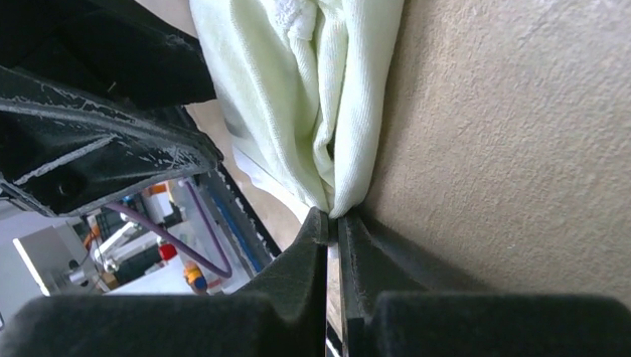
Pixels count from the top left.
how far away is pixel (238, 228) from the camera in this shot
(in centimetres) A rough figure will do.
The depth of pixel (238, 228) is 38 centimetres.
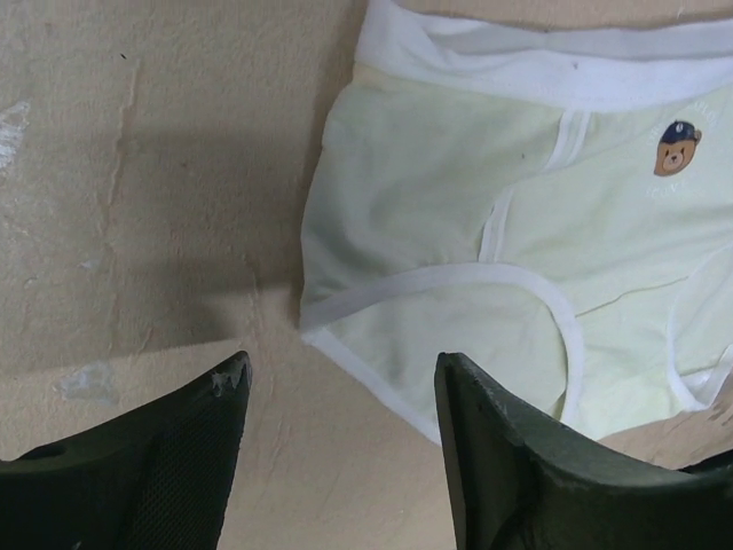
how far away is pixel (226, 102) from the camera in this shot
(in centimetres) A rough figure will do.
The depth of pixel (226, 102) is 12 centimetres.
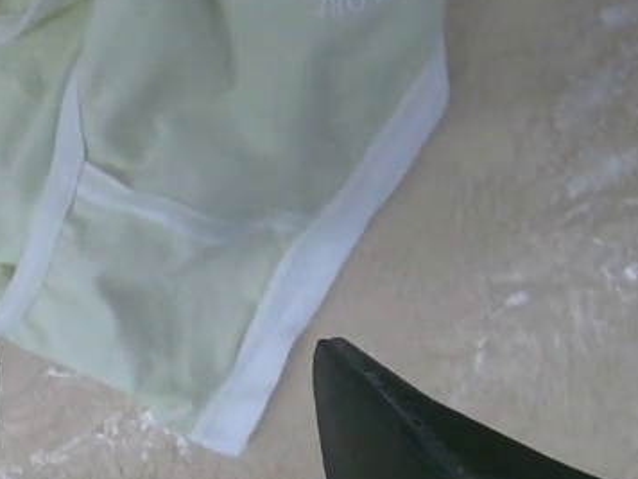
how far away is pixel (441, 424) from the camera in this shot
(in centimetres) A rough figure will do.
The depth of pixel (441, 424) is 10 centimetres.
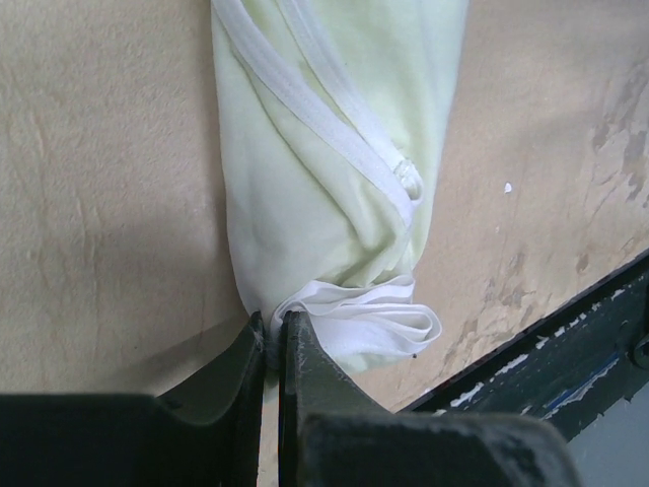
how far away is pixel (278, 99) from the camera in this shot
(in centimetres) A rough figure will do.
The depth of pixel (278, 99) is 13 centimetres.
